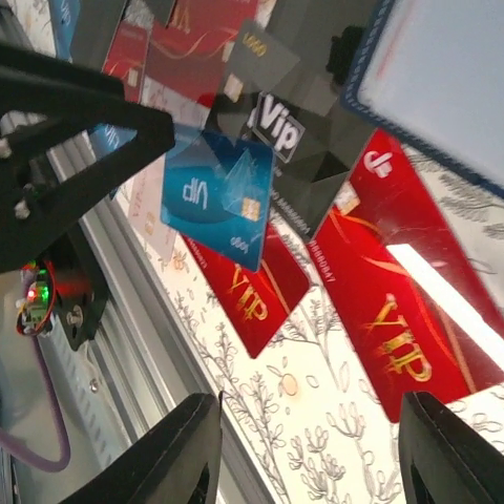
Against the red card @ (x=429, y=333), in depth from the camera, the blue card @ (x=219, y=168) is farther.
The side of the image the blue card @ (x=219, y=168) must move toward to reach the red card @ (x=429, y=333) is the right.
Sliding the red card @ (x=429, y=333) over to the black VIP card @ (x=277, y=109) would move it in the image in this vertical direction: up.
For the red card @ (x=429, y=333) versus the blue card @ (x=219, y=168) in the camera frame, the vertical direction is down.
